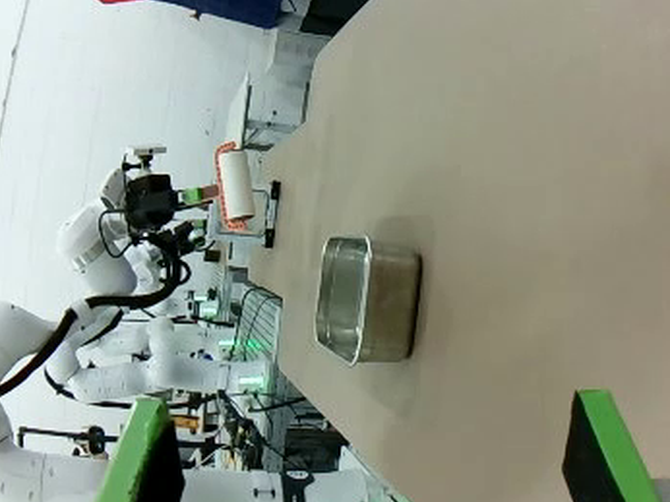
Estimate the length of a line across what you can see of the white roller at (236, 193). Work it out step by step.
Actual span ≈ 9.9 cm
Edge pixels: (230, 153), (240, 218)
Span in pixels = √((240 - 230)² + (218 - 153)²) = 66 px
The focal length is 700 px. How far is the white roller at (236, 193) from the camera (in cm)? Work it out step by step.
Depth = focal length · actual span / span in pixels = 700 · 9.9 / 66 = 105.0 cm
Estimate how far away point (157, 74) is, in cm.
500.4
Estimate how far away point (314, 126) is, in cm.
121.9
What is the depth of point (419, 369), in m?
0.641
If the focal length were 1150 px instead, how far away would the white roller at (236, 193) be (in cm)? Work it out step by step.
Depth = focal length · actual span / span in pixels = 1150 · 9.9 / 66 = 172.5 cm
